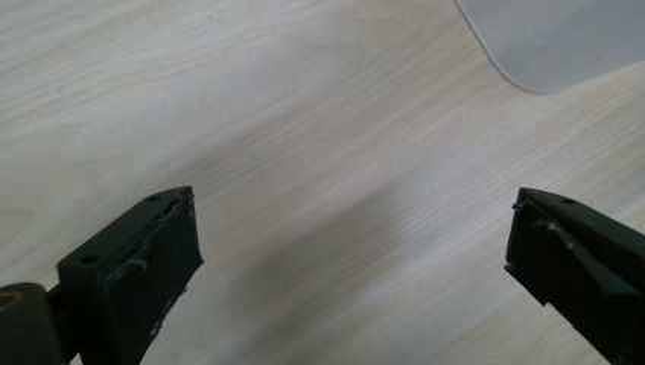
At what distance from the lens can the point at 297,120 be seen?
0.451ft

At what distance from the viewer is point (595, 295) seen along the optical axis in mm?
62

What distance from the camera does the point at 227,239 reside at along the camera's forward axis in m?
0.131

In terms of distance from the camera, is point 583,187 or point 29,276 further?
point 583,187

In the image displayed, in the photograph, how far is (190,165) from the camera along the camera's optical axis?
13.1 cm

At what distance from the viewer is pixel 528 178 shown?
148mm

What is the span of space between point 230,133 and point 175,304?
0.070 m

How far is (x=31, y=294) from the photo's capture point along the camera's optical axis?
0.190ft

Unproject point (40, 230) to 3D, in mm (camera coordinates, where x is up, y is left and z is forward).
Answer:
(-18, 106, 123)

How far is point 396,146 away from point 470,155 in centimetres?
3.4

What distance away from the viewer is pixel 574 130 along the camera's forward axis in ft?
0.502

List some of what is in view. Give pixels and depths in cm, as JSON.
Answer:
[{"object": "bin", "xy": [549, 46], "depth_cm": 15.5}]

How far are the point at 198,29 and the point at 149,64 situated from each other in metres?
0.024

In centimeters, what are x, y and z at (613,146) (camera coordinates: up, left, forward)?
(1.7, -13.8, 15.5)

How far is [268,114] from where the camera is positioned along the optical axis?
0.136m

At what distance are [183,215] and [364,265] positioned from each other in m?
0.079

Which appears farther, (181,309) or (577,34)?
(577,34)

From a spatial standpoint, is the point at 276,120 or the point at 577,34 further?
the point at 577,34
